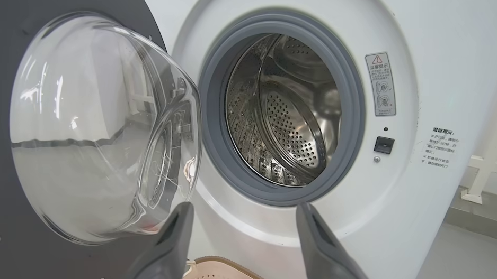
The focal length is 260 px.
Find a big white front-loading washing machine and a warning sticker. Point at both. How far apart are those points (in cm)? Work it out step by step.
Big white front-loading washing machine: at (344, 68), depth ≈ 34.7 cm
Warning sticker: at (376, 60), depth ≈ 32.3 cm
Difference across the image ≈ 3.2 cm
Depth difference = 34.7 − 32.3 = 2.4 cm
Distance = √(difference across the image² + depth difference²) = √(3.2² + 2.4²) = 4.0 cm
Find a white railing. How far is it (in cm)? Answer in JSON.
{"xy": [487, 164], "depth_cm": 86.1}
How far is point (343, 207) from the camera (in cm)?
41.6
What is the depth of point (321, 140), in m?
0.74
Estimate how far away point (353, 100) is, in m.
0.35
